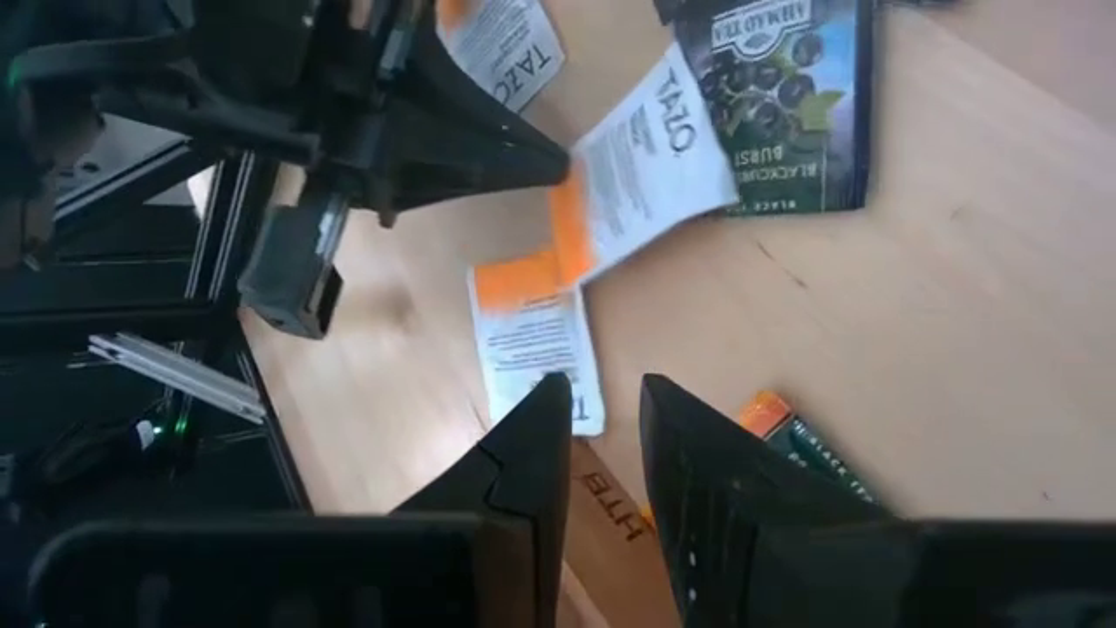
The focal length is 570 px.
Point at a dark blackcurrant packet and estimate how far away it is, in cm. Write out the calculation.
Pixel: (776, 51)
Edge pixels: (708, 108), (869, 108)
Span in pixels = 869 - 708 = 161 px
Actual span ~ 4.9 cm
Depth = focal length * actual span / span in pixels = 570 * 4.9 / 161 = 17.3 cm
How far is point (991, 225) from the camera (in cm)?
14.2
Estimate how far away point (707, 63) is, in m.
0.190
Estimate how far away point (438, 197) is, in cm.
24.2
